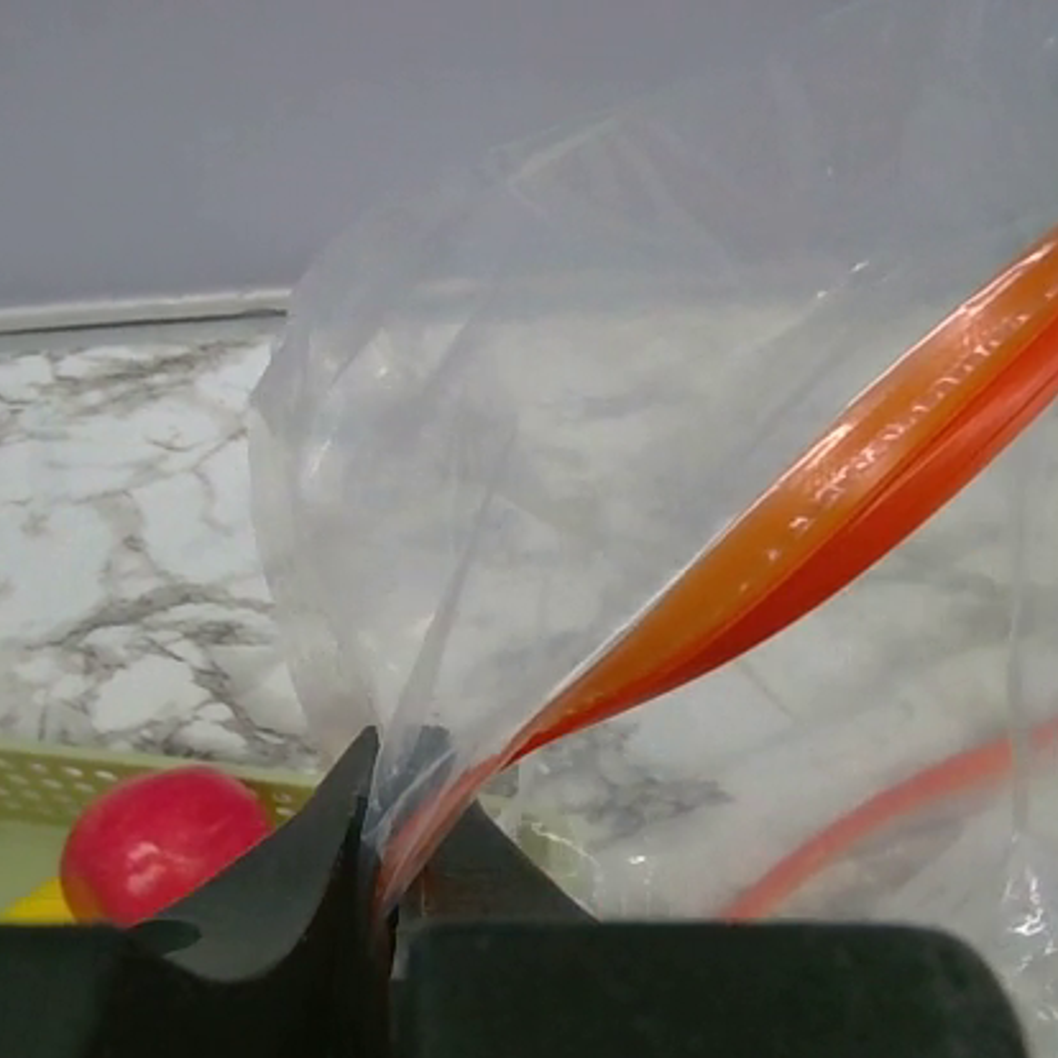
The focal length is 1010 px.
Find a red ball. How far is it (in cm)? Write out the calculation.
Pixel: (152, 839)
Edges: (64, 894), (242, 784)
Apparent size = √((242 - 64)² + (894 - 784)²) = 209 px
True size ≈ 7.1 cm
Depth = focal length × true size / apparent size = 1010 × 7.1 / 209 = 34.3 cm
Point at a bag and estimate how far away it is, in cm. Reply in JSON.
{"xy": [1005, 655], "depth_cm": 50.6}
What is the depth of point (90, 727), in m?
0.496
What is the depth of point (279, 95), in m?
0.545
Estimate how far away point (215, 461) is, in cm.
58.1
